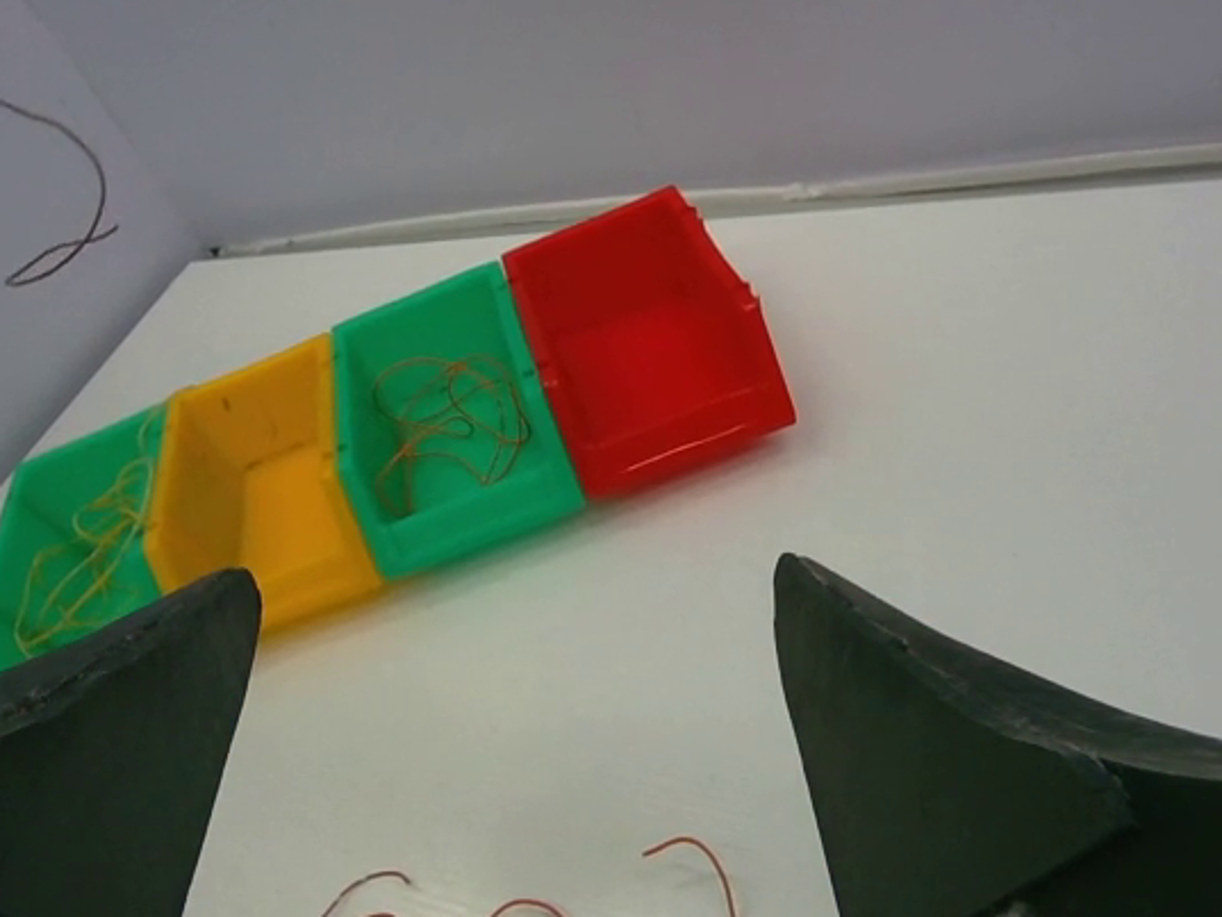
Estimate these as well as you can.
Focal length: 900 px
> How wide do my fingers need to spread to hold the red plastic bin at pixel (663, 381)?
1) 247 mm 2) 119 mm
2
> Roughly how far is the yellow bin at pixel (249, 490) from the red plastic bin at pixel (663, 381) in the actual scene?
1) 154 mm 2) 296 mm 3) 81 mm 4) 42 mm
2
